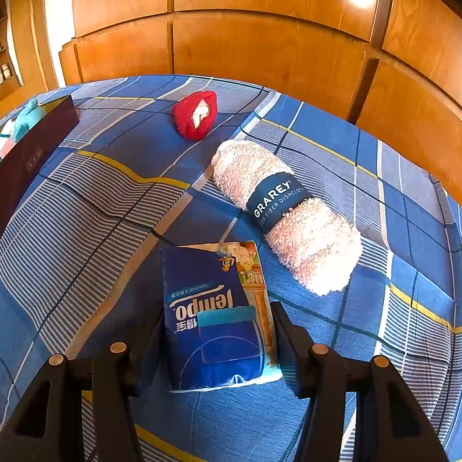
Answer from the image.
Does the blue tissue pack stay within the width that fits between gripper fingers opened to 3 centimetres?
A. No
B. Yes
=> A
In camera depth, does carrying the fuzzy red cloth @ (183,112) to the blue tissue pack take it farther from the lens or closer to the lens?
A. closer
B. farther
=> A
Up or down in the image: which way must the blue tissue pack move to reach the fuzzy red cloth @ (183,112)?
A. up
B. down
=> A
